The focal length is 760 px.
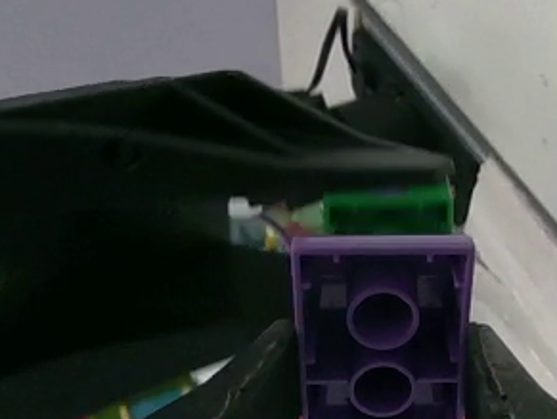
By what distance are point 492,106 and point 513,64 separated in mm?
46

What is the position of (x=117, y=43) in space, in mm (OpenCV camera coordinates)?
(-164, -173, 831)

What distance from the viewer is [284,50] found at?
90.2 cm

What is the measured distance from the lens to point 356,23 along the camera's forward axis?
0.657 meters

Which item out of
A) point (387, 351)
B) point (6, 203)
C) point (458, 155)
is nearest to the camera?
point (387, 351)

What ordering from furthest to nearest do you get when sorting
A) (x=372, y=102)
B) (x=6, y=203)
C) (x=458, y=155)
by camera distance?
1. (x=372, y=102)
2. (x=458, y=155)
3. (x=6, y=203)

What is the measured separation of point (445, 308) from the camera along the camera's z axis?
138 mm

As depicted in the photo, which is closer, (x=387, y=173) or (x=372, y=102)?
(x=387, y=173)

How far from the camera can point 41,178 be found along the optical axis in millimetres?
175

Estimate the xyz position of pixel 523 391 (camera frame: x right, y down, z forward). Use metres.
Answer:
(0.033, 0.025, 0.097)

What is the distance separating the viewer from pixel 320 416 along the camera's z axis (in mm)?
146

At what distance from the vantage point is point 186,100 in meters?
0.203

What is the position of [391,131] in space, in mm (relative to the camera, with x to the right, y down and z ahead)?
(90, -62, 592)

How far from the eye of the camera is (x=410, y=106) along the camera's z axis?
0.595 meters

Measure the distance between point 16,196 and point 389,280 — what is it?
8.9cm

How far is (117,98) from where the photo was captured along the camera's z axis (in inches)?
7.82

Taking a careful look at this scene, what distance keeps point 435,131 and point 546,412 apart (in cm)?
49.8

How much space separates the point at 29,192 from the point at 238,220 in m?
0.049

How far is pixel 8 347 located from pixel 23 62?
67.4cm

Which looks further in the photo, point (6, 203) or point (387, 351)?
point (6, 203)

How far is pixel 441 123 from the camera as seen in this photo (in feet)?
1.832

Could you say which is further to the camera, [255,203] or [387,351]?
[255,203]

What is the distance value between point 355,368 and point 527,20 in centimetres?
35.0
